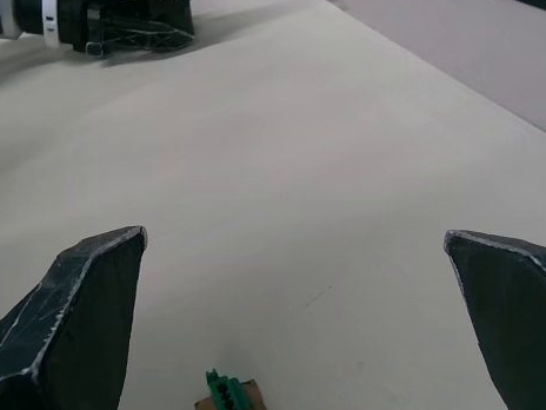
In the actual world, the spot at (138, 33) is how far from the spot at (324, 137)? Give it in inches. 7.4 inches
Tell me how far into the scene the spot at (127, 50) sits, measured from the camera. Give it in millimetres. 398 millimetres
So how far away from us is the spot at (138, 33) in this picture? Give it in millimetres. 378 millimetres
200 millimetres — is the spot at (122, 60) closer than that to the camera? no
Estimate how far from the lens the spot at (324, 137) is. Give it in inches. 12.2 inches
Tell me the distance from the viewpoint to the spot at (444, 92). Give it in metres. 0.342 metres
